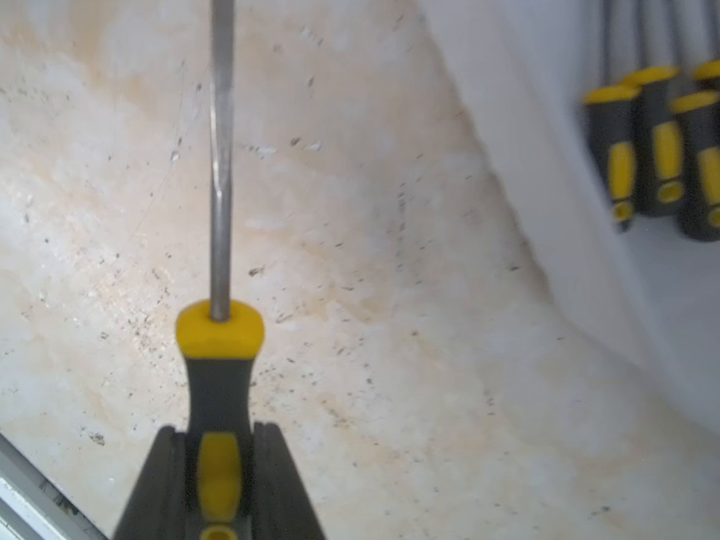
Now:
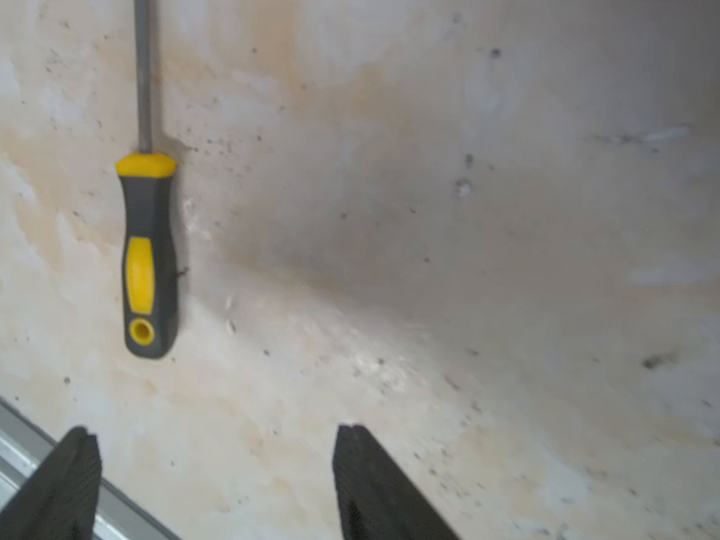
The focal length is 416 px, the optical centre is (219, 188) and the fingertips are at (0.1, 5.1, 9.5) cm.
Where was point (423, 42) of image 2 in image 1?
[165, 70]
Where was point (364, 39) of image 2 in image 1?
[136, 59]
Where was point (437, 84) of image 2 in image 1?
[169, 95]
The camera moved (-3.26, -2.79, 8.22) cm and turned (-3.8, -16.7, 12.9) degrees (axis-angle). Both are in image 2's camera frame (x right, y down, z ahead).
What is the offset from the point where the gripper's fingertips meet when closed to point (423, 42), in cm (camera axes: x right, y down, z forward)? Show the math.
Same point in image 1: (165, 70)
Lens distortion: small
With the camera's turn undone = (165, 70) rotated by (3.8, 16.7, -12.9) degrees = (258, 42)
Shift in x = 258 − 423 = -165 px
Pixels from centre = 258 − 219 = 39 px
Depth = (focal length × move right − pixels from centre × move ahead) / shift = (416 × (-3.26) − 39 × 8.22) / (-165) = (-1356.16 − 320.58) / (-165) = -1676.74 / (-165) = 10.2 cm
Right of the camera ≈ 5.0 cm
Down from the camera ≈ -3.3 cm
Offset = (right, down, depth) − fingertips = (5.0, -3.3, 10.2) − (0.1, 5.1, 9.5) = (4.9, -8.4, 0.7) cm
Between the fingers? no
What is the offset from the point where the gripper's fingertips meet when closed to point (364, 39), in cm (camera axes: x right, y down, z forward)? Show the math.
Same point in image 1: (136, 59)
Lens distortion: small
With the camera's turn undone = (136, 59) rotated by (3.8, 16.7, -12.9) degrees = (227, 40)
Shift in x = 227 − 364 = -137 px
Pixels from centre = 227 − 219 = 8 px
Depth = (focal length × move right − pixels from centre × move ahead) / shift = (416 × (-3.26) − 8 × 8.22) / (-137) = (-1356.16 − 65.76) / (-137) = -1421.92 / (-137) = 10.4 cm
Right of the camera ≈ 3.6 cm
Down from the camera ≈ -3.5 cm
Offset = (right, down, depth) − fingertips = (3.6, -3.5, 10.4) − (0.1, 5.1, 9.5) = (3.5, -8.6, 0.9) cm
Between the fingers? no
